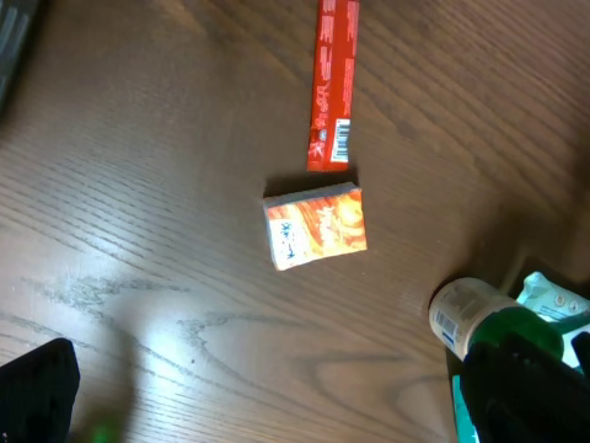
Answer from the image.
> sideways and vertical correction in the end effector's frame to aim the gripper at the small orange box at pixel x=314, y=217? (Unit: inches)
The in-plane displacement from the gripper axis to the small orange box at pixel x=314, y=217 amounts to 1.4 inches right and 2.1 inches down.
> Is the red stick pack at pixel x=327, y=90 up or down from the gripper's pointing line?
In the tool frame, pointing straight at the red stick pack at pixel x=327, y=90 requires the gripper to move up.
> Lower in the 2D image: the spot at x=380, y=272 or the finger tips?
In the 2D image, the finger tips appear lower than the spot at x=380, y=272.
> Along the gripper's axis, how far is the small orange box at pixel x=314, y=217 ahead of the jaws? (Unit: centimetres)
The small orange box at pixel x=314, y=217 is 19.5 centimetres ahead.
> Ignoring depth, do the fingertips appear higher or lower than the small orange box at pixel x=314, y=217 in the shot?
The fingertips are lower in the shot.
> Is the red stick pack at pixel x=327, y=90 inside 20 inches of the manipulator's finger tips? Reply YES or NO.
YES
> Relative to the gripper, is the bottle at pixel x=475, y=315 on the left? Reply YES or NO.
NO
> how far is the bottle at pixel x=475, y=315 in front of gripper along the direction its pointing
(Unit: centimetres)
Approximately 18.2 centimetres.
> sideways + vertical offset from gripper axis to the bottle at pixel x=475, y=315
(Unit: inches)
In the gripper's frame, pointing the fingers straight at the bottle at pixel x=475, y=315 calls for a shift of 6.6 inches right and 5.3 inches down.
